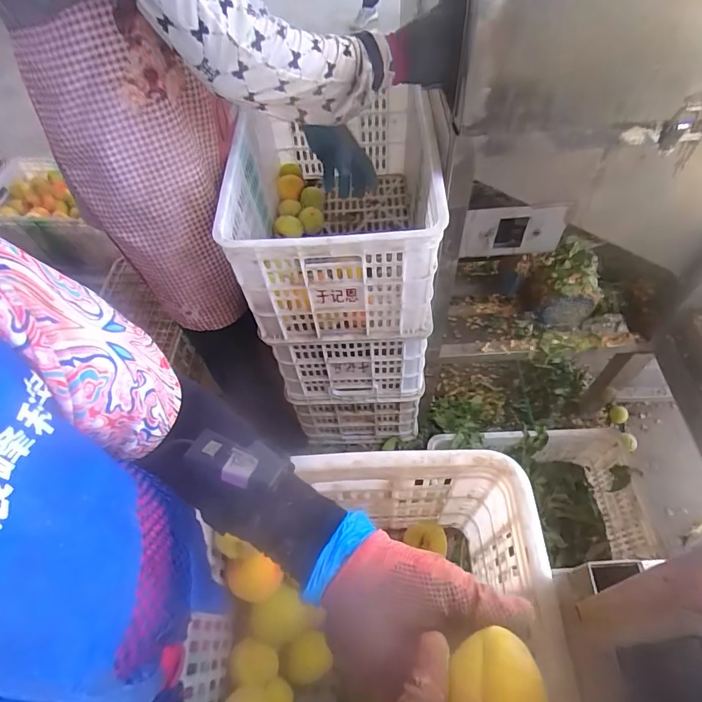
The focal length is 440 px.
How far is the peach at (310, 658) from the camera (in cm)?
55.0
